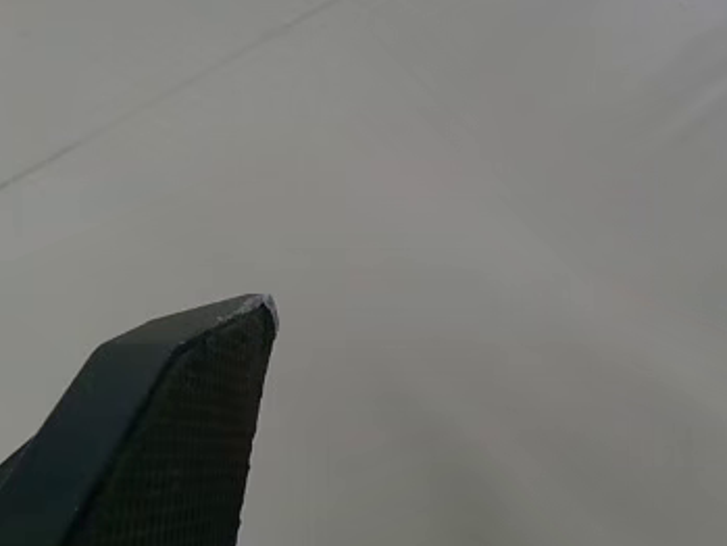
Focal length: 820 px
Now find how far the spot at pixel (x=355, y=40) is from the spot at pixel (x=203, y=342). Report lengths in m.

roughly 0.275m

Relative to the camera, is the spot at pixel (x=151, y=115) farther off than the spot at pixel (x=203, y=342)?

yes

depth from camera for the spot at pixel (x=282, y=78)
Report lengths in m.

roughly 0.325m

Please tell me the depth of the spot at pixel (x=355, y=40) as seen from the camera. Report lengths in m.

roughly 0.338m

